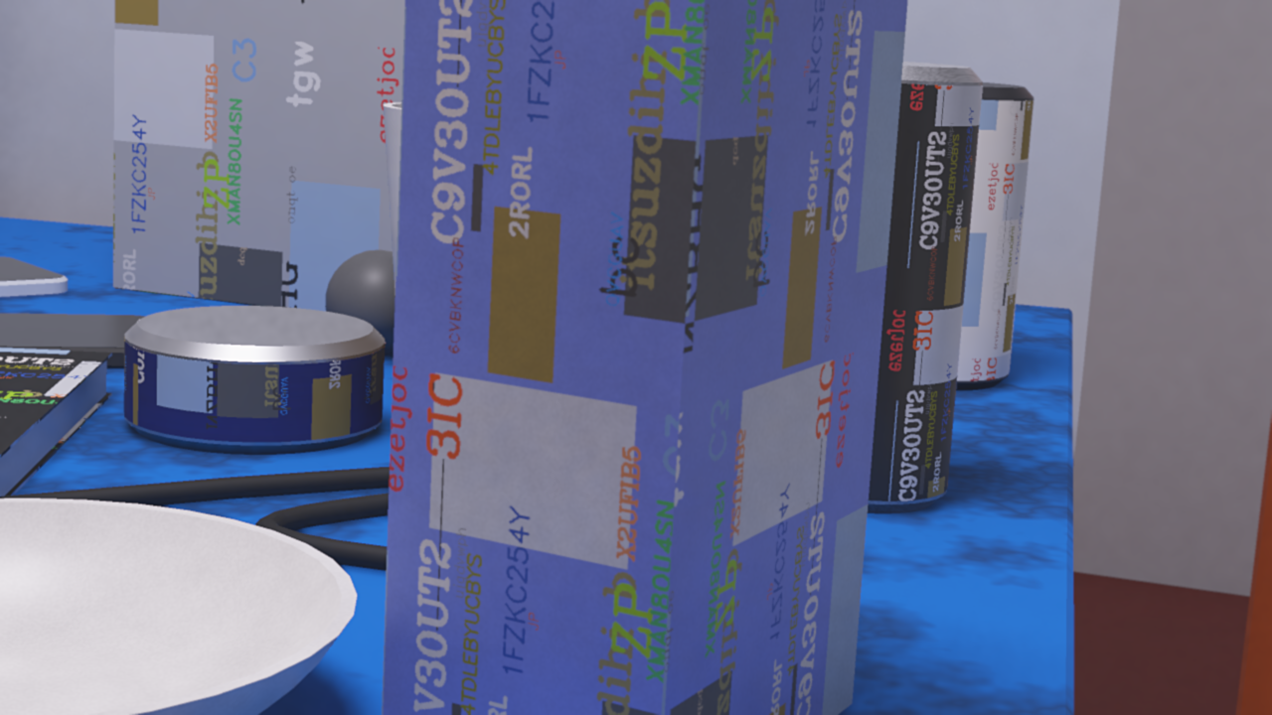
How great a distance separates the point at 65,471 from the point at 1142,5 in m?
2.57

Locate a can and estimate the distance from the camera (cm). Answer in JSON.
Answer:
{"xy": [253, 379], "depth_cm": 60.6}

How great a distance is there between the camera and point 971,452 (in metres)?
0.68

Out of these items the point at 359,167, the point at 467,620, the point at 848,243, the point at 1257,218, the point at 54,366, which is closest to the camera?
the point at 467,620

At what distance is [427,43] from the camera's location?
1.120 feet

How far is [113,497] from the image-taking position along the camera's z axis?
541 mm

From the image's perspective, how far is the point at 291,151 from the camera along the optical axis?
0.87m

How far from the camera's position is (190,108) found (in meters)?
0.89

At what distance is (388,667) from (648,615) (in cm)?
5.8

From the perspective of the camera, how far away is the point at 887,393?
0.57 meters

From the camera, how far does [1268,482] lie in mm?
1785

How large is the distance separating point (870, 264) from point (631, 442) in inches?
3.41

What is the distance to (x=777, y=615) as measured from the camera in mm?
378

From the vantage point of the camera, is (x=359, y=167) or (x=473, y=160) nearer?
(x=473, y=160)

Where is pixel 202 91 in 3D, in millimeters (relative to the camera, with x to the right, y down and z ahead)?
(-197, -121, 883)

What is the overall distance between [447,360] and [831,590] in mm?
103

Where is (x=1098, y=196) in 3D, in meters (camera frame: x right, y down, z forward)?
(0.259, -0.090, 1.085)

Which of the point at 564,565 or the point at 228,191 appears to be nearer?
the point at 564,565
